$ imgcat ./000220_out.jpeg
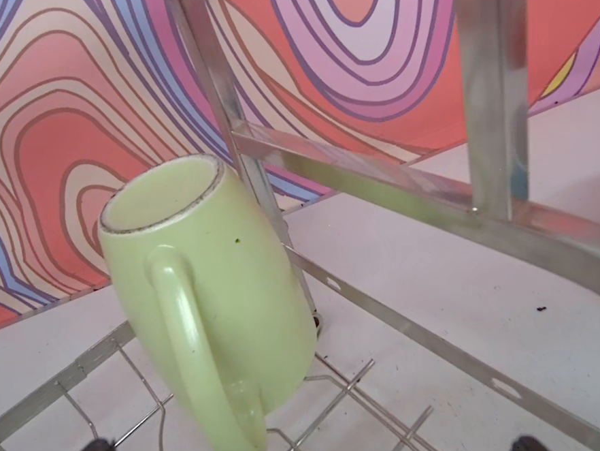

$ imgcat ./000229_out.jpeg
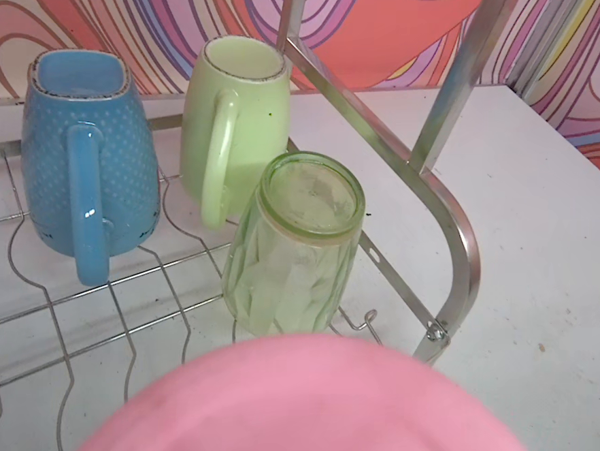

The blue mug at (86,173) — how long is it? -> My estimate is 0.126m.
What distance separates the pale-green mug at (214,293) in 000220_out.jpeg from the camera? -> Roughly 0.183m.
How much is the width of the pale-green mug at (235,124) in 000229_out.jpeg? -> Looks like 0.074m.
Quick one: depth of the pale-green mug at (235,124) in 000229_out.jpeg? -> I'd say 0.294m.
